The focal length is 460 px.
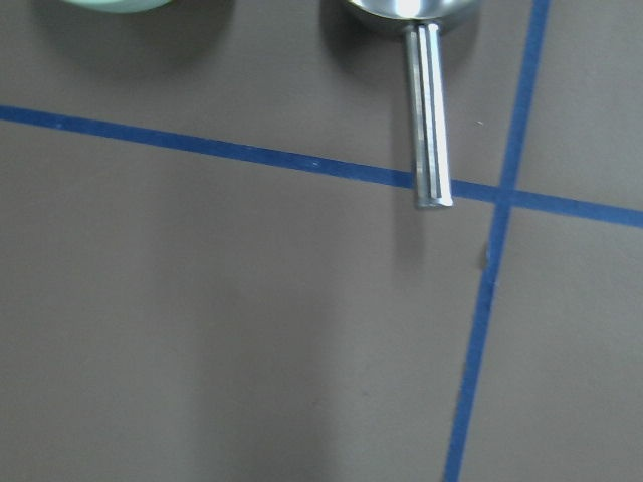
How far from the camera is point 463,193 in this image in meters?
0.287

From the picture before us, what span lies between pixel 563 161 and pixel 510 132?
36 millimetres

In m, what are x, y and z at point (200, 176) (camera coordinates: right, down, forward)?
(-0.078, -0.041, 0.298)

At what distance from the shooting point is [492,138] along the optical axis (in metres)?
0.284

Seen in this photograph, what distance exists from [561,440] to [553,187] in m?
0.158

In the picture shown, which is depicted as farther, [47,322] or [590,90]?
[47,322]

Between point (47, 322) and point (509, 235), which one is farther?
point (47, 322)

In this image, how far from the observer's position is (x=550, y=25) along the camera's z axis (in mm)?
278

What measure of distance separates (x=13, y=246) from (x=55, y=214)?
0.122 ft

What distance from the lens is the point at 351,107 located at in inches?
11.38

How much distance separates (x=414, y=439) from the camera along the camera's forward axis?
0.973ft

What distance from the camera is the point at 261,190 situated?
29.6cm

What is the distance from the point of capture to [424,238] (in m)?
0.290

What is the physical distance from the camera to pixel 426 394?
0.966 feet

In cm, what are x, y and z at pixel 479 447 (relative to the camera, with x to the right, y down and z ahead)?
(9.9, 13.2, 29.4)

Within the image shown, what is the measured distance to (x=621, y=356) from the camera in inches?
11.22

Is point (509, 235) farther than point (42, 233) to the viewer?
No

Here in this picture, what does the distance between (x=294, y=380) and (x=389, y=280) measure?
8.9 cm

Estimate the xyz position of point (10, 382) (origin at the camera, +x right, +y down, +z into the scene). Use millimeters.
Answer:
(-212, 97, 314)

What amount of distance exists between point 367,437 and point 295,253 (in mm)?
127

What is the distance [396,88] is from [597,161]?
129 millimetres
